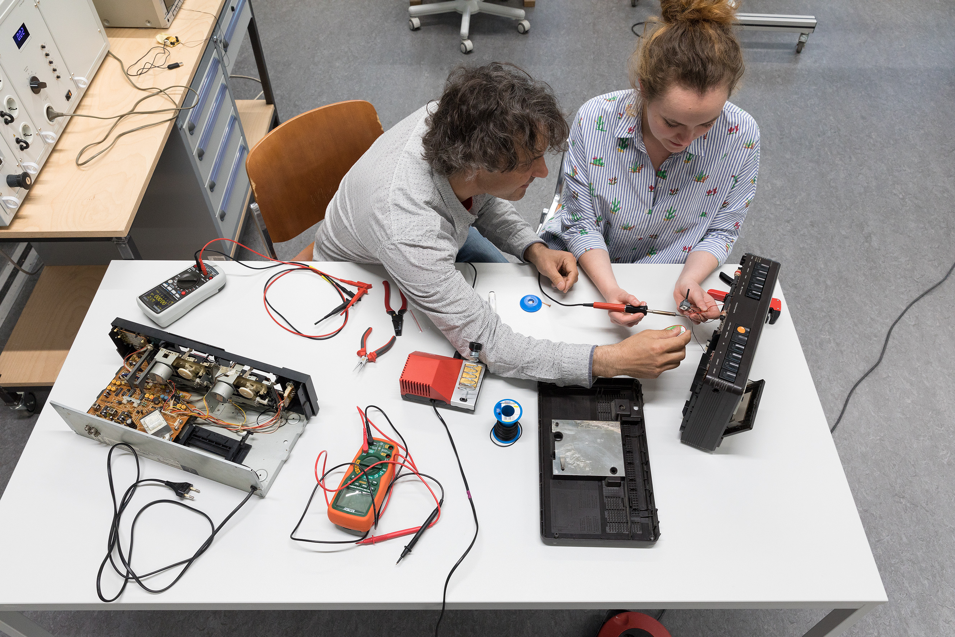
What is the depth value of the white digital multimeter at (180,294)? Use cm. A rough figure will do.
Around 164 cm
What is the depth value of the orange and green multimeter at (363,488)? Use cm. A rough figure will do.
Around 136 cm
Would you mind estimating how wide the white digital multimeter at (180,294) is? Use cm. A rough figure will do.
Around 8 cm
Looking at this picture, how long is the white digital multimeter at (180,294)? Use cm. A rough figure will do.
Around 19 cm
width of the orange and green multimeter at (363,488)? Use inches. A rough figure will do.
Around 3 in
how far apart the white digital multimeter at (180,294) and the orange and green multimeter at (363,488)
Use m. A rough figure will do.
Around 0.60 m
